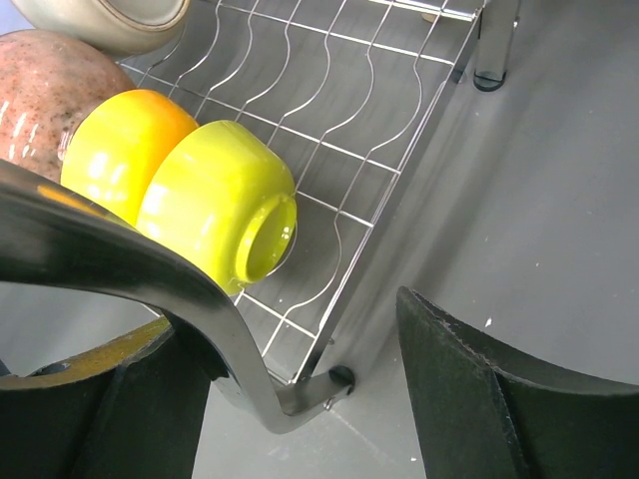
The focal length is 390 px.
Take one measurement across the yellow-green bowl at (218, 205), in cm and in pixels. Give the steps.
Physical span ≈ 8.5 cm
Opposite edges: (165, 160), (286, 245)
Apparent span = sqrt((286 - 165)^2 + (245 - 160)^2) = 148 px
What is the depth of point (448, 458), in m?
0.092
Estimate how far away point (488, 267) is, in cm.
27.5
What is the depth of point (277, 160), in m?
0.221
